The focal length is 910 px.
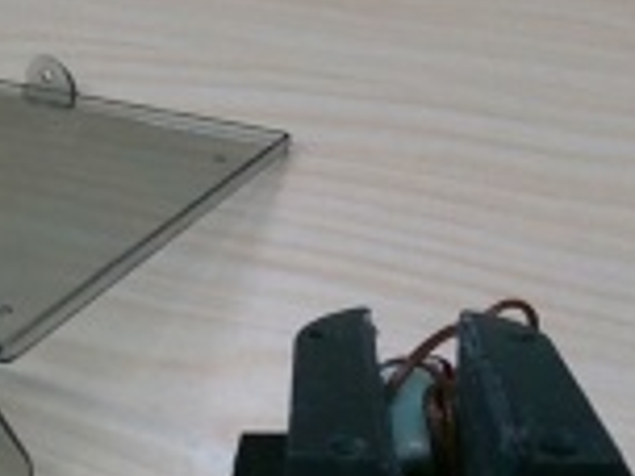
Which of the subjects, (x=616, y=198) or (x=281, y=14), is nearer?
(x=616, y=198)

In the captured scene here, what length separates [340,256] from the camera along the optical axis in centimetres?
24.0

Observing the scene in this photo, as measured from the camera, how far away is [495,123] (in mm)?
271

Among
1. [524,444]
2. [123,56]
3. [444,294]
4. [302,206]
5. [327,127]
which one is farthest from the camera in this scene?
[123,56]

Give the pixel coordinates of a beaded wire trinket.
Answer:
(419, 427)

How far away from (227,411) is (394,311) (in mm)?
48

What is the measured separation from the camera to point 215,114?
29.3 centimetres

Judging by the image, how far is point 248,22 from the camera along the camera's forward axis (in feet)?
1.078

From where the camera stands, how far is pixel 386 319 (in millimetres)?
223

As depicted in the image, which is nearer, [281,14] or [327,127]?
[327,127]

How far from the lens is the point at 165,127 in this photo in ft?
0.955

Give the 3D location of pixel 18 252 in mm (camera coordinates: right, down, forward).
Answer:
(-84, 5, 258)

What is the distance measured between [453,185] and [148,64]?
12.4cm

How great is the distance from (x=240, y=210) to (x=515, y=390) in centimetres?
17.9

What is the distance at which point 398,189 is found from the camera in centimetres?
25.6

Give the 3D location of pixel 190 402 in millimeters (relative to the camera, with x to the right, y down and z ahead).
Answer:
(-30, 39, 212)

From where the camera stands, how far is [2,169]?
0.287 metres

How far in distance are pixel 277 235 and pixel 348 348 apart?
0.153 m
